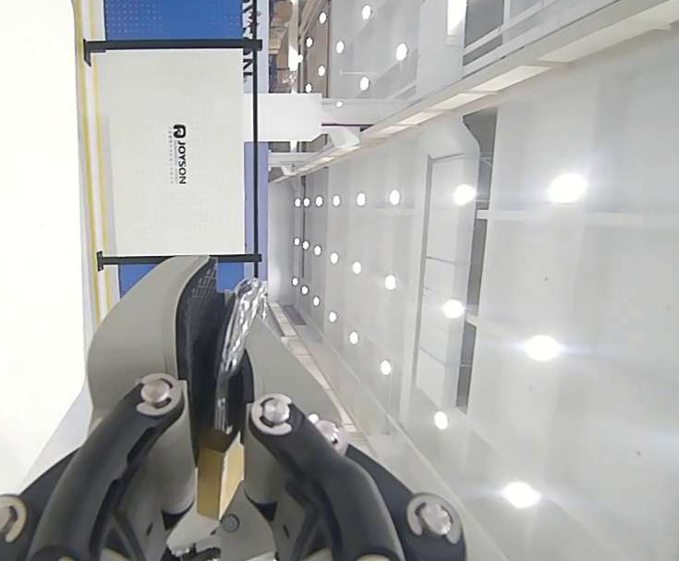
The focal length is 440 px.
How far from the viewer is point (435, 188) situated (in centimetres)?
978.4

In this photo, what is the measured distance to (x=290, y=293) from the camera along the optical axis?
41.513 feet

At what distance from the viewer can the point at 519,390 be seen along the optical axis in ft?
27.066

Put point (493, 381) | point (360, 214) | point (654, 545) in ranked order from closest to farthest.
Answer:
point (654, 545) → point (493, 381) → point (360, 214)

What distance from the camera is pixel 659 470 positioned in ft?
21.419

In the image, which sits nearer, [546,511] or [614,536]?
[614,536]

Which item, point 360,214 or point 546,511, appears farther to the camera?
point 360,214

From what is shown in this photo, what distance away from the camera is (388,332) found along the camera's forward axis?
419.71 inches

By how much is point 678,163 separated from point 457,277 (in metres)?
3.899

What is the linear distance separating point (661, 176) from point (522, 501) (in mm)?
5426

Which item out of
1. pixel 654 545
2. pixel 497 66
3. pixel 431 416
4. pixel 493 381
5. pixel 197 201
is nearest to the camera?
pixel 197 201

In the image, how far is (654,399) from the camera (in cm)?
656.1

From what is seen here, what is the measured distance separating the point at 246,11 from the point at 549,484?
26.502 ft

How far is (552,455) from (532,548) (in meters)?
1.751

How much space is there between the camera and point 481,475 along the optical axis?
347.59 inches

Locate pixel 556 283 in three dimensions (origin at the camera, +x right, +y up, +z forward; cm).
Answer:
(329.9, -5.8, 774.0)

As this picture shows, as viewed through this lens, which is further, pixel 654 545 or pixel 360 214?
pixel 360 214

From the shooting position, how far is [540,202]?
798.4 centimetres

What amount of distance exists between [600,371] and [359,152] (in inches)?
267.77

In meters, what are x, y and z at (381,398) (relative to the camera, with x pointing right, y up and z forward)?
(0.974, -2.811, 10.901)

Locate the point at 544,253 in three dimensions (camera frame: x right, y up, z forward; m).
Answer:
(3.188, 0.410, 7.919)

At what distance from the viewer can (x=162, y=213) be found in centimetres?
305.8

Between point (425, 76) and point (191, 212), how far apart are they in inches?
299.53
